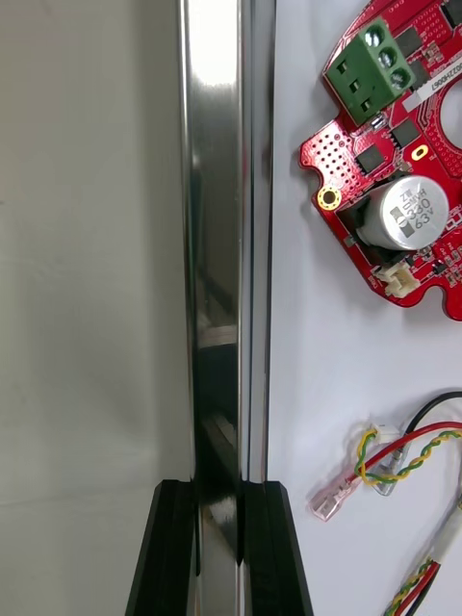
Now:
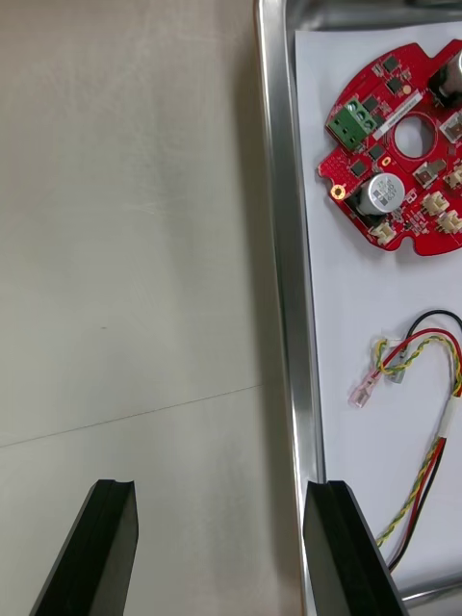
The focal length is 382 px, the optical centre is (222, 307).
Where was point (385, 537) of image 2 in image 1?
out of view
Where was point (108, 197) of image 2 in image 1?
out of view
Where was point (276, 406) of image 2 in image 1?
out of view
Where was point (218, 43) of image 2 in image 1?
out of view
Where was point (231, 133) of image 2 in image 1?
out of view
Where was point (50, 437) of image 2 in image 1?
out of view
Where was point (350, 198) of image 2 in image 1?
moved
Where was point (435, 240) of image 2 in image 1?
out of view
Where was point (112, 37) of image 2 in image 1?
out of view
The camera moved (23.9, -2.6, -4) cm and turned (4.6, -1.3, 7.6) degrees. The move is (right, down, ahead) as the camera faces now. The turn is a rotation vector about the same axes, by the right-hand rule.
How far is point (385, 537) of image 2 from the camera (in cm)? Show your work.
Match in image 1: out of view, so can't triangulate
Estimated depth: about 22.0 cm
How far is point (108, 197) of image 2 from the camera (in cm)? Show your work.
Match in image 1: out of view, so can't triangulate
Estimated depth: about 15.9 cm
